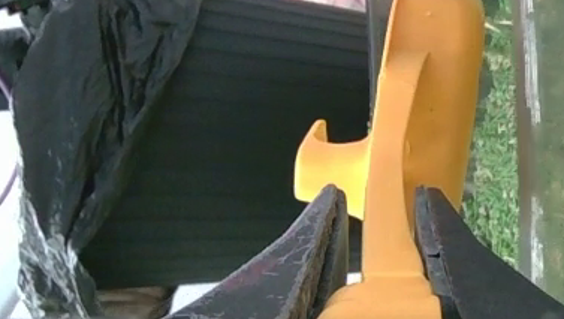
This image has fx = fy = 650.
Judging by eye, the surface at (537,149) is 15.2 cm from the camera.
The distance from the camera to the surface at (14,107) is 36.1 cm.
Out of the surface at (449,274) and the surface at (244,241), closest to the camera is the surface at (449,274).
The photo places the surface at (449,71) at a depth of 18.9 cm.
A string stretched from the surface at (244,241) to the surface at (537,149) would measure 26.3 cm.
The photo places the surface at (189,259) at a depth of 39.1 cm.
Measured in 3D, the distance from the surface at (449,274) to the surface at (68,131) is 29.8 cm.
